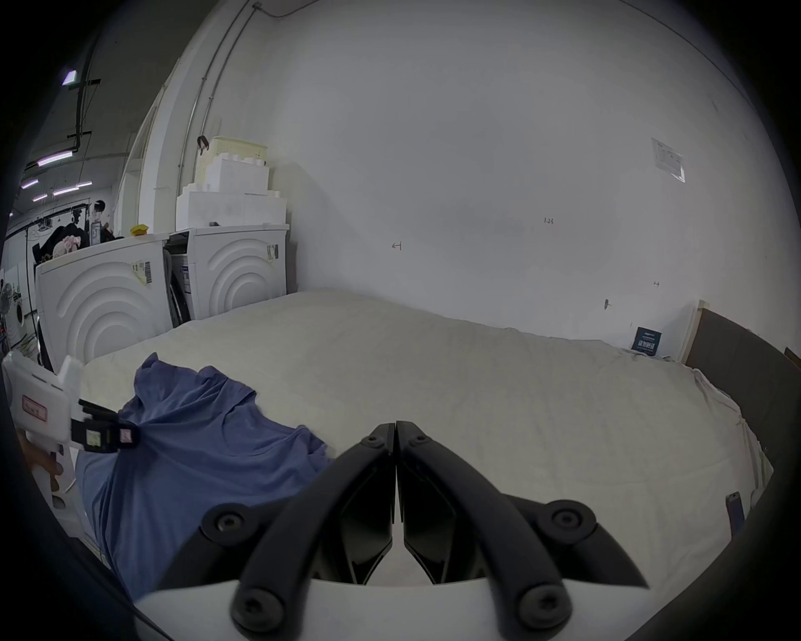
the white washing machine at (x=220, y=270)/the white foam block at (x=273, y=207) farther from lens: the white foam block
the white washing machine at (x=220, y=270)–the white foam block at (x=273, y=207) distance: 0.474 meters
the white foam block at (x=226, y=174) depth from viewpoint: 0.724 meters
